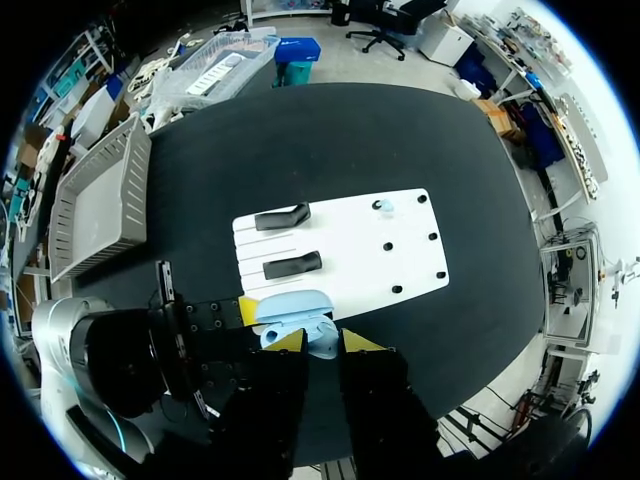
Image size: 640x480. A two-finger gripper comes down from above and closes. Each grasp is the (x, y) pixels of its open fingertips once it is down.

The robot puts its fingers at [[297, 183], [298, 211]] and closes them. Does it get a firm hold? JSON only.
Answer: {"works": false, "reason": "finger_hits_object"}

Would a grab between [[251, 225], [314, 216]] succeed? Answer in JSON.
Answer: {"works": true}

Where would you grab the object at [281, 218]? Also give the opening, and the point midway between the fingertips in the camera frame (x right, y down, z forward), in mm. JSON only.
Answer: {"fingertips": [[280, 206], [285, 237]], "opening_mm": 42, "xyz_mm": [-52, -38, 264]}

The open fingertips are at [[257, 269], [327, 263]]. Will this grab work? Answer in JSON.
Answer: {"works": true}

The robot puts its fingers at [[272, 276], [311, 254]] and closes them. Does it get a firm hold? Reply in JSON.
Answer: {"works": false, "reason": "too_narrow"}

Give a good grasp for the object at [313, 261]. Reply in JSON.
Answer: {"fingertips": [[288, 250], [296, 283]]}

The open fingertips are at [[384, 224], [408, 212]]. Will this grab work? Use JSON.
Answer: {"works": false, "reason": "slips"}

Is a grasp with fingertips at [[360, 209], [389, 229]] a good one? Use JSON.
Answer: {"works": false, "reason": "slips"}

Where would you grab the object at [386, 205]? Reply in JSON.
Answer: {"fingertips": [[366, 195], [393, 221]]}

